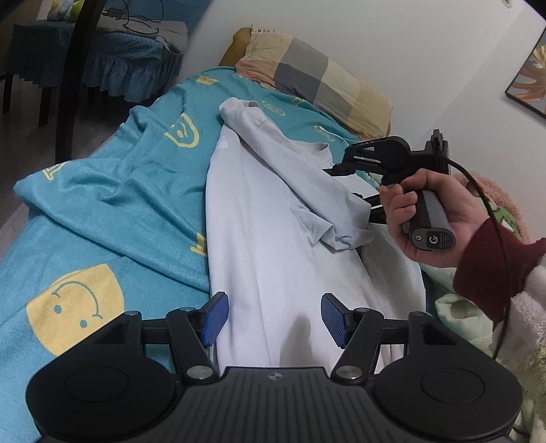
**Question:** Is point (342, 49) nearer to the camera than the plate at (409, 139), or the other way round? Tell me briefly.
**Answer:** No plate in view, so I can't say.

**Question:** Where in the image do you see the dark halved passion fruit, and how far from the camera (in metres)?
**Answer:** This photo doesn't show any dark halved passion fruit.

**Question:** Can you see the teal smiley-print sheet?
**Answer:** yes

